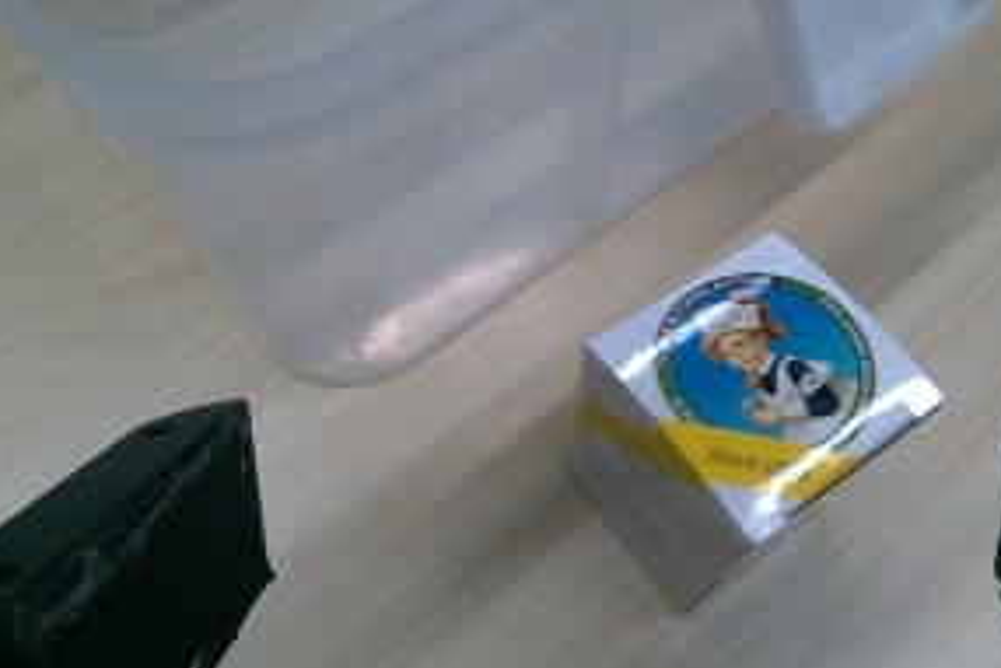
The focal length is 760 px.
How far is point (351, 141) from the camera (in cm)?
14.0
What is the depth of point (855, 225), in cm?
22.7
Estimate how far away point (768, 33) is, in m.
0.167
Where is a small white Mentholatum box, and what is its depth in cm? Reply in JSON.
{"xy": [754, 386], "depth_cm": 12.8}
